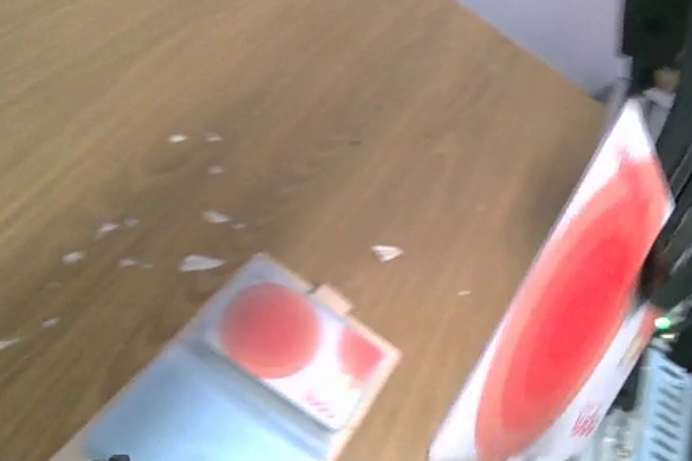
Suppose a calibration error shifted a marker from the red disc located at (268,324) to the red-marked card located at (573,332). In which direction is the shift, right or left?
right
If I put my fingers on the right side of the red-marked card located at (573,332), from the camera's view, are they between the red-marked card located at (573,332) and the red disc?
no
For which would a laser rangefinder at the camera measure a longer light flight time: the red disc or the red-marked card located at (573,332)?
the red disc
